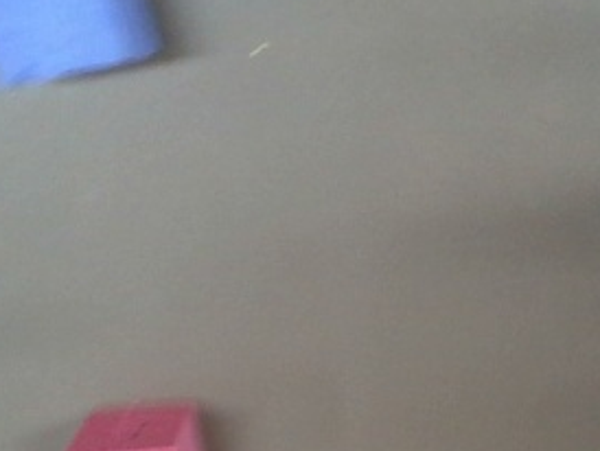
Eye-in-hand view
Could you estimate how far point <583, 357> is from the camera (cm)? A rough figure will do. Number only.

48

the camera and point <563, 14> more than 79 cm apart? (yes/no)

no

is the camera less than 97 cm away from point <382, 178>
(yes/no)

yes

Can you tell how far point <495, 178> is from the camera (cm)? A rough figure will do. Number only.

46

Range to point <259, 167> (cm)? A rough figure will do. Number only.

47

distance camera point <55, 414>
In cm, please. A rough figure will do. Number only.

51

What's the 3D distance point <382, 178> to point <55, 414> (cm)? A rough figure will do. Number only.

24

How far away does point <482, 53> sit from the point where this was shot (cm)? A rough figure will do. Number only.

44

